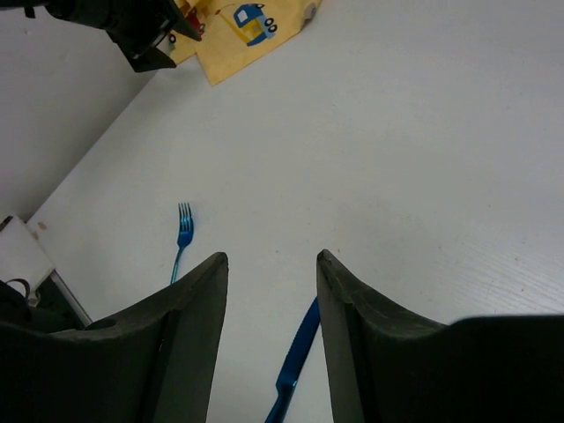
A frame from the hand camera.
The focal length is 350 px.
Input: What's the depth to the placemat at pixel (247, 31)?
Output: 0.611 metres
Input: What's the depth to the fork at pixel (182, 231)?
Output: 0.460 metres
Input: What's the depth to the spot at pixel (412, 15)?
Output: 0.485 metres
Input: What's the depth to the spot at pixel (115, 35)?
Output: 0.490 metres
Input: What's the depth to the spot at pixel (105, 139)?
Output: 0.636 metres
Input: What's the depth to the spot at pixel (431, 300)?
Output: 0.313 metres
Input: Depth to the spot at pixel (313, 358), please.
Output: 0.332 metres
